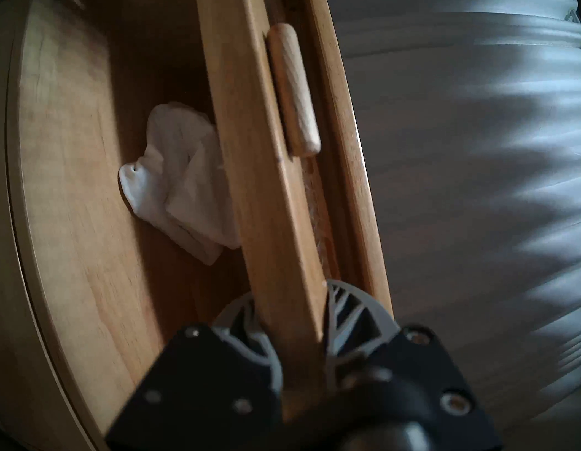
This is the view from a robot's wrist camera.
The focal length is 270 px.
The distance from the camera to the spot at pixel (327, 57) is 189 millimeters.
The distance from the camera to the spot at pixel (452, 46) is 949 millimeters.
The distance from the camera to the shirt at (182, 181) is 260 millimeters.
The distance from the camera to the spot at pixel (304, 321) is 87 millimeters.
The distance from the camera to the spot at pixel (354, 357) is 73 millimeters.
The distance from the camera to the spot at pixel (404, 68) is 971 millimeters.
